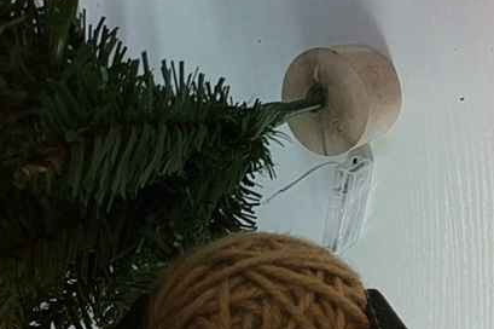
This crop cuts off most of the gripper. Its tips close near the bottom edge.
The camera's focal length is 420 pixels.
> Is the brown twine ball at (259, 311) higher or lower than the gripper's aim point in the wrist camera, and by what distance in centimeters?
Move 2.6 cm up.
